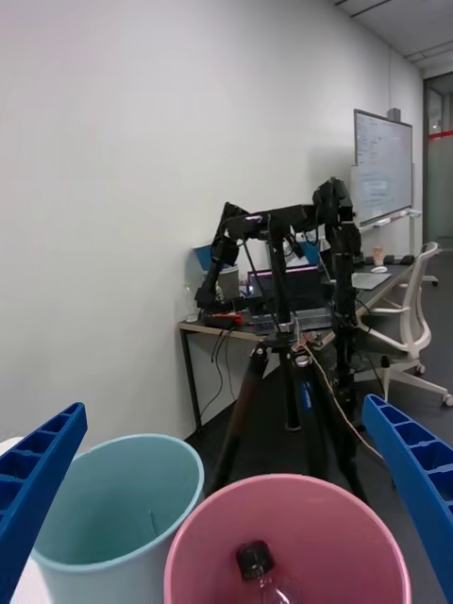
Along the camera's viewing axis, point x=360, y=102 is 362 centimetres out.
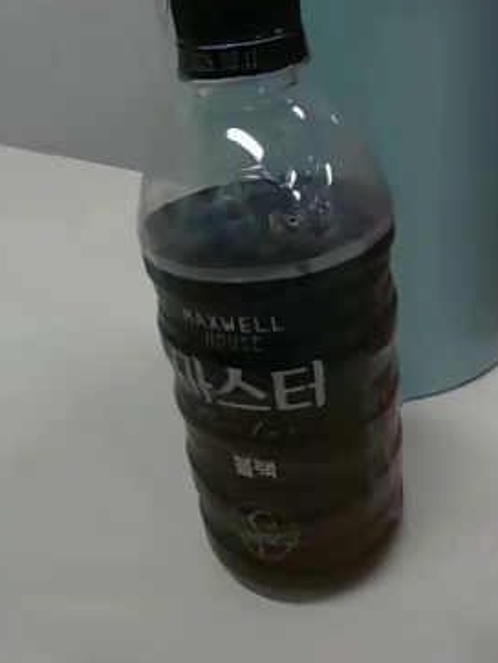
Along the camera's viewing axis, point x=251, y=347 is 18 centimetres out.
